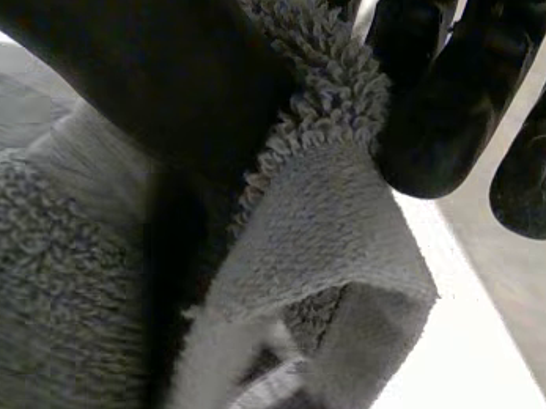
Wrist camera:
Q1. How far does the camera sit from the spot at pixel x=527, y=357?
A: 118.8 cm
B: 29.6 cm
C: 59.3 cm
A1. C

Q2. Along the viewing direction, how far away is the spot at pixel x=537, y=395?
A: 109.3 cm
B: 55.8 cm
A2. B

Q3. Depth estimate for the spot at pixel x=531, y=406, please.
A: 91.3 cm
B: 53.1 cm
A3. B

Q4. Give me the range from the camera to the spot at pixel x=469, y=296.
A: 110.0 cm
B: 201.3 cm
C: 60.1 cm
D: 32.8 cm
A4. C

